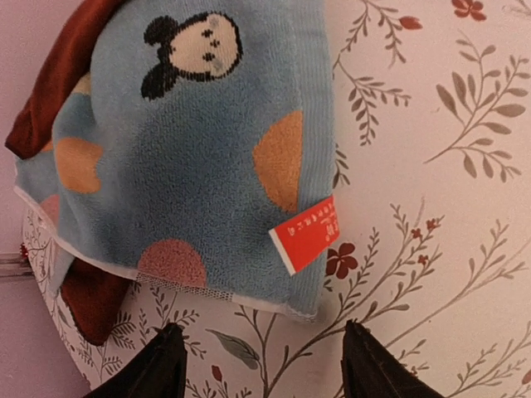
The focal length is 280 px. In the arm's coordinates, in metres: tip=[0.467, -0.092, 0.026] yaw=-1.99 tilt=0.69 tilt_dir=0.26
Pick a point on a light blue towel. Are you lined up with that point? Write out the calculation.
Light blue towel: at (191, 149)
Where the gripper would land if it went straight down: (289, 317)
Offset right in the picture ≈ -0.046 m
Offset up in the picture ≈ 0.076 m
Picture right, in the arm's axes = (cos(yaw), sin(yaw)) = (cos(-1.99), sin(-1.99)) = (-0.407, -0.913)
Picture up, in the arm's axes = (-sin(yaw), cos(yaw)) = (0.913, -0.407)
Move = offset right × picture right + offset up × picture up = -0.046 × (-0.407, -0.913) + 0.076 × (0.913, -0.407) = (0.088, 0.011) m
New position = tip + move = (0.467, -0.092) + (0.088, 0.011) = (0.555, -0.081) m
Length of the move = √(0.088² + 0.011²) = 0.089 m
Lined up (within 0.02 m)? 0.089 ≥ 0.02, so no
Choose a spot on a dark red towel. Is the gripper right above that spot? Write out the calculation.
Dark red towel: at (58, 75)
Where the gripper would land if it went straight down: (289, 317)
Offset right in the picture ≈ -0.167 m
Offset up in the picture ≈ 0.149 m
Picture right, in the arm's axes = (cos(yaw), sin(yaw)) = (cos(-1.99), sin(-1.99)) = (-0.407, -0.913)
Picture up, in the arm's axes = (-sin(yaw), cos(yaw)) = (0.913, -0.407)
Move = offset right × picture right + offset up × picture up = -0.167 × (-0.407, -0.913) + 0.149 × (0.913, -0.407) = (0.204, 0.092) m
New position = tip + move = (0.467, -0.092) + (0.204, 0.092) = (0.671, 0.000) m
Length of the move = √(0.204² + 0.092²) = 0.224 m
Lined up (within 0.02 m)? 0.224 ≥ 0.02, so no
